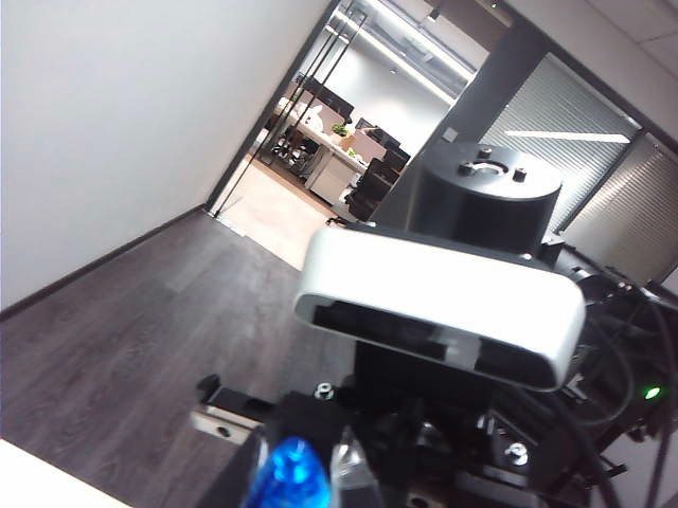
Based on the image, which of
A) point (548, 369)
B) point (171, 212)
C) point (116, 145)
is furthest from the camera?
point (171, 212)

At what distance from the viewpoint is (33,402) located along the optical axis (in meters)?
1.377

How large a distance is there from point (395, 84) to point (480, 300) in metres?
4.291

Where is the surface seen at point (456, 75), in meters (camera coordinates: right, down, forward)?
(0.909, -1.515, 4.066)

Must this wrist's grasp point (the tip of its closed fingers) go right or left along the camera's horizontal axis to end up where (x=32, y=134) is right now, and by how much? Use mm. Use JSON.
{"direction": "left", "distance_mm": 738}

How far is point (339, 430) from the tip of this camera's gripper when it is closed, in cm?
7.8

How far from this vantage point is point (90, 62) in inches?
46.57

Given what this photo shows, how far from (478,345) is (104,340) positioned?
6.229 feet

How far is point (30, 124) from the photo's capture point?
3.651 feet

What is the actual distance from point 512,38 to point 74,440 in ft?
10.788

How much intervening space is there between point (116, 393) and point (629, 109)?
11.140 ft

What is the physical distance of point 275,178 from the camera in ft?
15.219

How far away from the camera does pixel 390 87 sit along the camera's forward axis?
4144 millimetres

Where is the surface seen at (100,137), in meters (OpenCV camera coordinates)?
(-0.737, -0.352, 1.438)

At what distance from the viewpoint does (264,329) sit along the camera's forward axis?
8.355 feet

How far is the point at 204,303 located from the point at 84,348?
776 millimetres

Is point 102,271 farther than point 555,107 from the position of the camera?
No

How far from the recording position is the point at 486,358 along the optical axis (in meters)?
0.131

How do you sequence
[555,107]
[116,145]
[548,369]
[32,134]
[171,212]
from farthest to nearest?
1. [555,107]
2. [171,212]
3. [116,145]
4. [32,134]
5. [548,369]

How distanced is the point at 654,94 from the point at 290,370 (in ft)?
9.604

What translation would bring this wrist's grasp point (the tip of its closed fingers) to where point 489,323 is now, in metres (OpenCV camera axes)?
(0.046, -0.020, 0.028)

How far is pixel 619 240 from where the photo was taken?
3.335 meters

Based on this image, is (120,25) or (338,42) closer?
(120,25)

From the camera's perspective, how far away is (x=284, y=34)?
2.451 metres

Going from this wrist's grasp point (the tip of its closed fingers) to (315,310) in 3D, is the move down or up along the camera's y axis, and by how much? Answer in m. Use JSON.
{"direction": "up", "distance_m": 0.022}

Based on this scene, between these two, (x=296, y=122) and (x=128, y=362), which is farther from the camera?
(x=296, y=122)

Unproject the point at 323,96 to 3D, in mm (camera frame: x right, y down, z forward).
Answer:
(-215, -1399, 4246)
